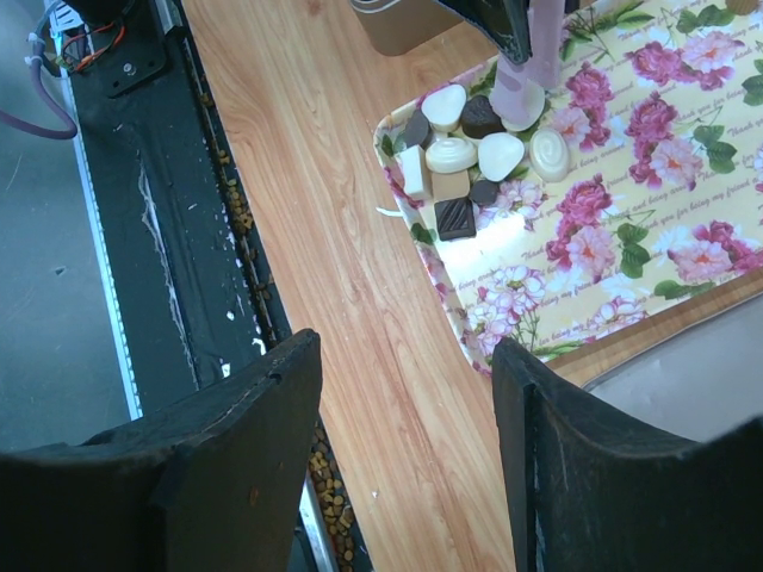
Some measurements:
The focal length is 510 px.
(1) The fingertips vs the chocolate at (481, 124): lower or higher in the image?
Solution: lower
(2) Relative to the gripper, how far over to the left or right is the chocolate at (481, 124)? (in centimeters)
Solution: right: 4.5
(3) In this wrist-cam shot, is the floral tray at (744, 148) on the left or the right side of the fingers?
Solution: right
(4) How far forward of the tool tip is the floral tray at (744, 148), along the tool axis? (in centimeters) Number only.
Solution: 19.7
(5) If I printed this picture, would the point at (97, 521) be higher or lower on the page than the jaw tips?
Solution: lower
